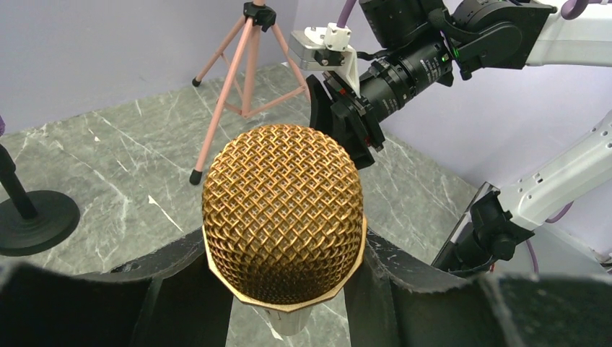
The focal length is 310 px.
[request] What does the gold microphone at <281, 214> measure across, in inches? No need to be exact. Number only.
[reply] 2
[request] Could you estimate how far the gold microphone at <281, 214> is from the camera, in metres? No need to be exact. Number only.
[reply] 0.08
